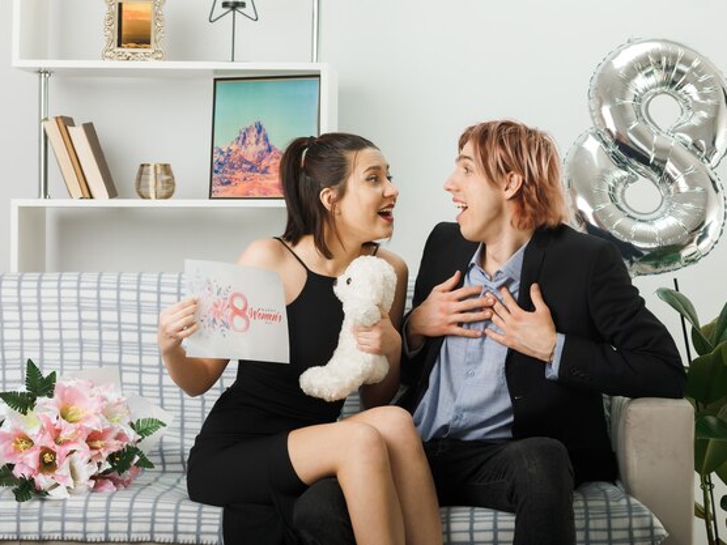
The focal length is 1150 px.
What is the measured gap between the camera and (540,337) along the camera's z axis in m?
2.15

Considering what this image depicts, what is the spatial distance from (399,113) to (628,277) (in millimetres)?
1307

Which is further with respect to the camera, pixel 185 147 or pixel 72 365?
pixel 185 147

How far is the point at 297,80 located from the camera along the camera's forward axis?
3.19 metres

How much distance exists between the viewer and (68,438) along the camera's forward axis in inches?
87.3

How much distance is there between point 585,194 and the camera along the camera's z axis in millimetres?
2863

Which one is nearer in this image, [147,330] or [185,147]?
[147,330]

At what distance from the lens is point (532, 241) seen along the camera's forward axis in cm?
228

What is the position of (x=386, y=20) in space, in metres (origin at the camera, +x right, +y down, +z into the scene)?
(0.07, -0.74, 3.37)

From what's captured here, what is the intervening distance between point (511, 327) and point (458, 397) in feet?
0.57

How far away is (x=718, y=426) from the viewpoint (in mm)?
2489

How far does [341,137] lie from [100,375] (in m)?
0.71

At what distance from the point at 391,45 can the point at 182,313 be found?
1548 mm

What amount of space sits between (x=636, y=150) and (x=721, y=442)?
0.74m

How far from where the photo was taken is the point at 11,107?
11.4ft

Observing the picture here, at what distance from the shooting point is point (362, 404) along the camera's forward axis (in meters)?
2.44

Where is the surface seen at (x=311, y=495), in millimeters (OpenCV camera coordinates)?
(-89, 385, 1981)

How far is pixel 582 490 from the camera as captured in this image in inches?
85.6

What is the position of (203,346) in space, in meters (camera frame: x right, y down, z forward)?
(-0.29, 0.14, 2.09)

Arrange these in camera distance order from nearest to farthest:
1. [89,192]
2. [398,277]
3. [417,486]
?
1. [417,486]
2. [398,277]
3. [89,192]

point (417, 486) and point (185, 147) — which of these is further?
point (185, 147)

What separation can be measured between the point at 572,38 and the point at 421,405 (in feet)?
4.94

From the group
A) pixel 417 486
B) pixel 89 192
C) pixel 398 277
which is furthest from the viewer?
pixel 89 192
